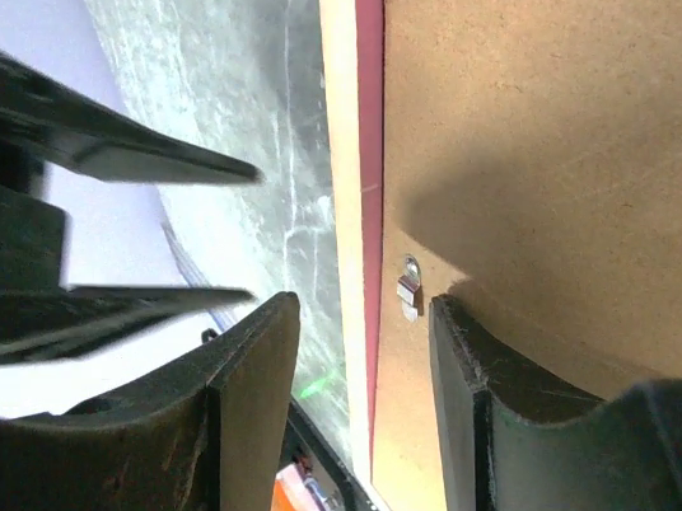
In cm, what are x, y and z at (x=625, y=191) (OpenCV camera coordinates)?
(4.7, -1.1, 8.6)

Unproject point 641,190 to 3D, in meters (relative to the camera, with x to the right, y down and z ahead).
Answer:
(0.048, -0.010, 0.084)

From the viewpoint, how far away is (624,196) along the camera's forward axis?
3.42 inches

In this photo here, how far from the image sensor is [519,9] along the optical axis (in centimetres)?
8.7

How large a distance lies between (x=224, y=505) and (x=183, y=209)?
1.540 ft

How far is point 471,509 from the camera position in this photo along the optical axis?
8.0 centimetres

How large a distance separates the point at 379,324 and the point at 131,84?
0.38 m

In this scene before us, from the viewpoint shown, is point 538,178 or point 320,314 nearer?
point 538,178

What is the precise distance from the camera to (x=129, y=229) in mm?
664

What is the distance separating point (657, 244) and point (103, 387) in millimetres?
780

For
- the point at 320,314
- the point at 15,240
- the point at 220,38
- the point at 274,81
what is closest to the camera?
the point at 15,240

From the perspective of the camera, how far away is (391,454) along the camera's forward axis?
9.65 inches

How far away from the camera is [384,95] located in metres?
0.13

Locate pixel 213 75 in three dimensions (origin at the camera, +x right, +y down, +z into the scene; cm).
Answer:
(-6.4, -9.1, 27.9)

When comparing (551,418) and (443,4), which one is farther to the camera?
(443,4)

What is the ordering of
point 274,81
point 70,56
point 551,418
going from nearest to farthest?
point 551,418 < point 274,81 < point 70,56

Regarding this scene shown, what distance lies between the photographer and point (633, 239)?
0.09 meters

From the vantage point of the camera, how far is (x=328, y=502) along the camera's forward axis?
460mm

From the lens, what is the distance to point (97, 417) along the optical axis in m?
0.07

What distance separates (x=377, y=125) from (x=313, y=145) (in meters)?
0.08

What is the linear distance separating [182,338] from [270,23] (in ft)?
2.16

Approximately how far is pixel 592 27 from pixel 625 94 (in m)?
0.01

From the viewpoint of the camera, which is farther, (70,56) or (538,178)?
(70,56)
